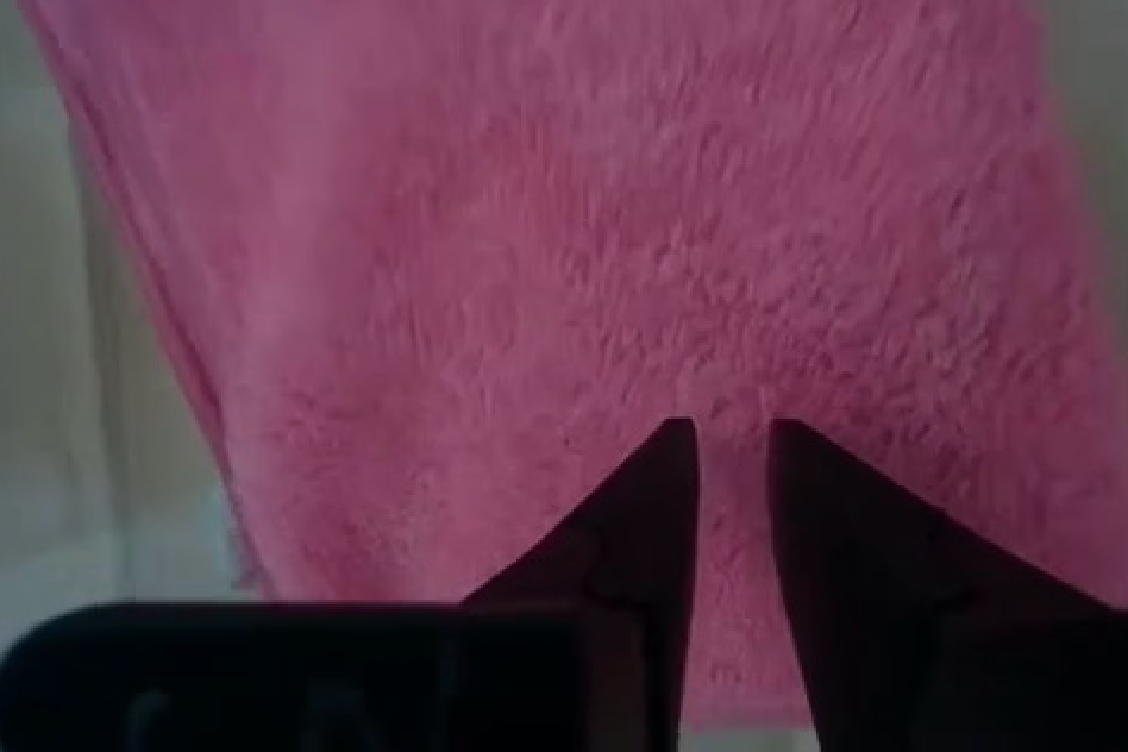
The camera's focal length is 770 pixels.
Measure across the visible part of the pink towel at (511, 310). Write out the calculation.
Physical size ≈ 15.7 cm
Edge pixels: (153, 310), (1103, 310)
Apparent size = 1103 - 153 = 950 px
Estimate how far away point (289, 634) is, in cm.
3.4
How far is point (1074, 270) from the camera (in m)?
0.107
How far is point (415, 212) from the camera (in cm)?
12.1
